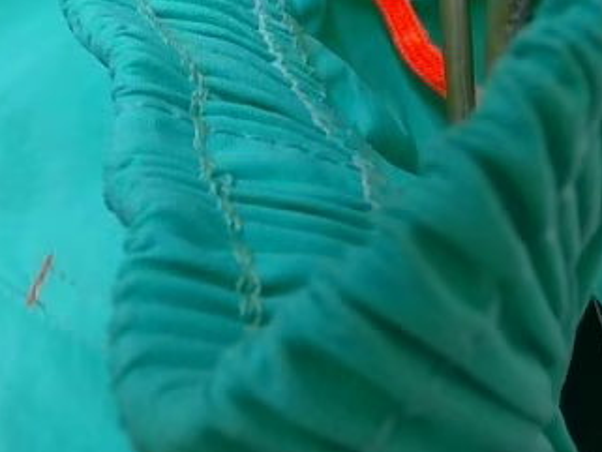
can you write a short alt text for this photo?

a close-up of gathered teal fabric with pale zigzag stitching, next to metal rods and a bright orange-red strip.

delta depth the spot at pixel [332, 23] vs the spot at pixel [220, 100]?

2.5 centimetres

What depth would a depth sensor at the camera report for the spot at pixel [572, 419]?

6.6 centimetres

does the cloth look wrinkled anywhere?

yes, it's bunched up into lots of small folds.

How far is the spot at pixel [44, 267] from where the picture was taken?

13.2 centimetres

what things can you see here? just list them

gathered fabric, stitching, a bright strip, metal rods

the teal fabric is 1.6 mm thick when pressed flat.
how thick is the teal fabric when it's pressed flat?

it's 1.6 mm thick when pressed flat.

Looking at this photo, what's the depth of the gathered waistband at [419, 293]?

6.2 centimetres

